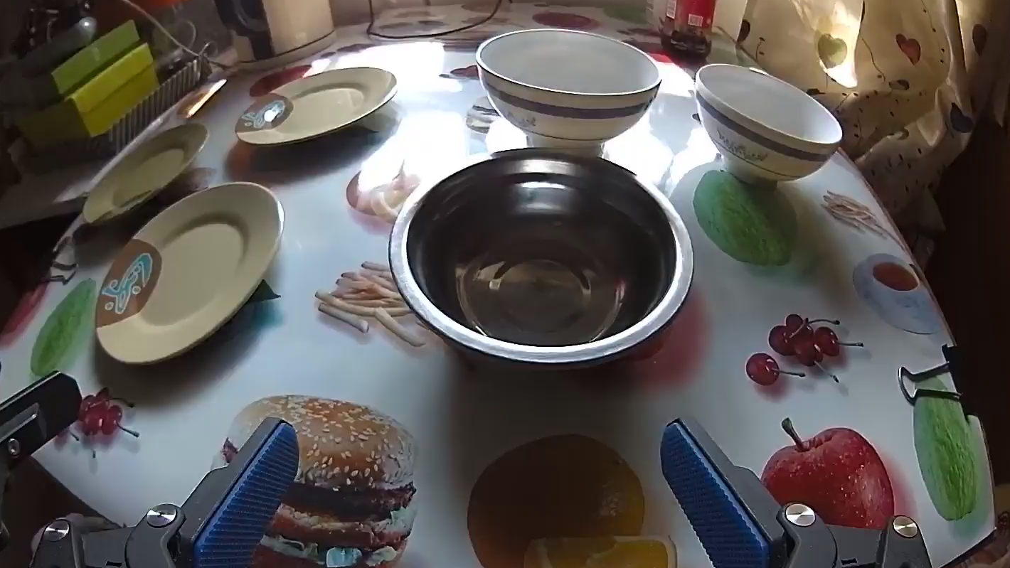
- In the actual world, the steel bowl seen at [542, 256] is how far from the red-lidded jar seen at [693, 0]?
- 16.0 inches
- How wide is the steel bowl seen at [542, 256] from the gripper's point of view?
- 5.0 inches
- From this vantage point, how far off is the steel bowl seen at [542, 256]?
- 8.5 inches
- Work out how far the red-lidded jar seen at [693, 0] is from the camera's viewpoint.
- 14.4 inches
